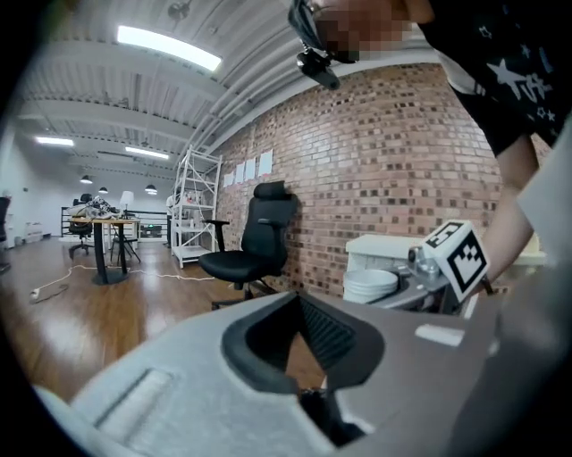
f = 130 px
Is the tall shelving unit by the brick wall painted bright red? No, it's white.
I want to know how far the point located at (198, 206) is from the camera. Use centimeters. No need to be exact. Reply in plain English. The distance from the camera to the point located at (198, 206) is 188 cm.
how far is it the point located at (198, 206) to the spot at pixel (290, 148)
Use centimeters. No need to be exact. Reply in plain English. Measured in 3D, the distance from the point located at (198, 206) to the spot at pixel (290, 148) is 165 cm.
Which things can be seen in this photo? An office chair, a shelving unit, a table, a stack of plates, a cube with black-and-white markers, ceiling lights, papers on a brick wall, and part of a person.
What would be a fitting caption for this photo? A fisheye gripper view of a bright, open room with a brick wall and a person working at the right.
